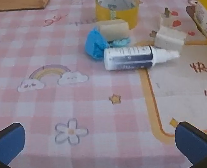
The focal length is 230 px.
> depth of the pink checked tablecloth near column 44, row 103
[a] 31.2 cm
[b] 57.0 cm
a
> Is the gap between the camera and the white block near column 170, row 39 smaller than 30 cm?
[a] No
[b] Yes
a
> Tell me if the spot at column 179, row 163 is beyond 50 cm from the camera.
[a] Yes
[b] No
b
> From this vantage point, how far off is the beige block near column 114, row 30?
[a] 39.5 cm
[b] 63.8 cm
a
> Is the camera closer to the spot at column 205, row 143 than to the spot at column 166, row 68?
[a] No
[b] Yes
b
